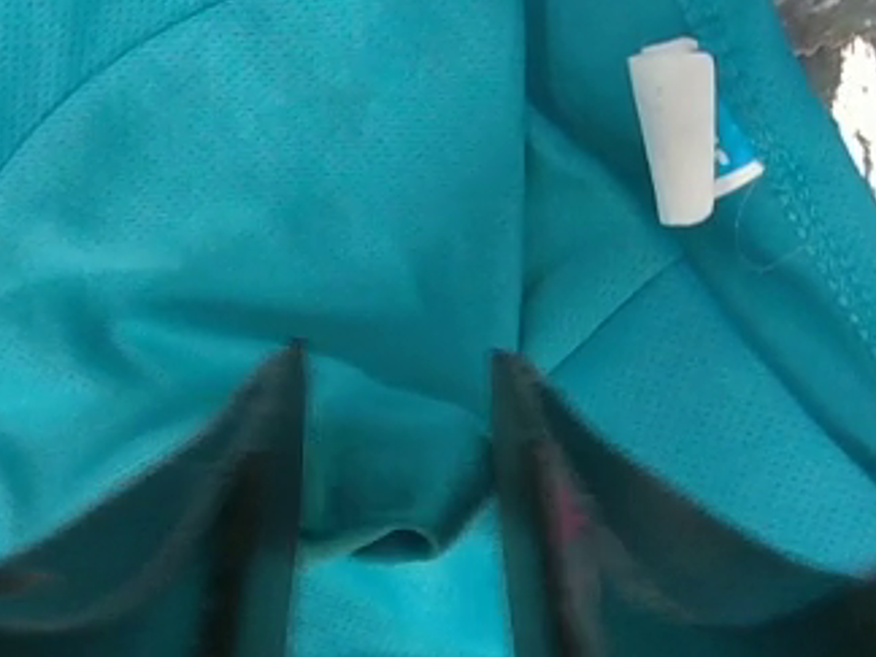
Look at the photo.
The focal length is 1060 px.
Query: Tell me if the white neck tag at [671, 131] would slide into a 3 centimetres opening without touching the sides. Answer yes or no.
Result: yes
